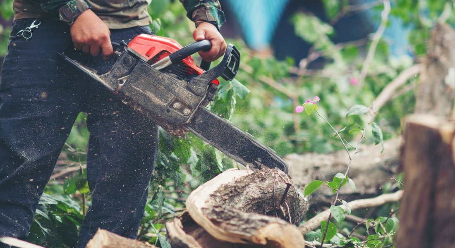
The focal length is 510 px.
(1) how far away is the red chainsaw body from the camera in this shot
Solution: about 139 cm
(2) Which would the camera see as farther away: the fallen branch @ (353,206) or the chainsaw?
Solution: the fallen branch
(3) If you stretched a string from the cut log @ (241,212) straight to the chainsaw @ (177,92), how long would it be?
Solution: about 43 cm
(4) What's the z-distance of point (439,203) from the camera?
Solution: about 86 cm
(5) camera to the thin vine stem @ (348,165) distance pls
Solution: about 140 cm
(6) how far away is the cut log @ (241,212) from the camera in this shot
Solution: about 107 cm
(7) Depth estimate for the black chainsaw casing, please.
Solution: about 137 cm
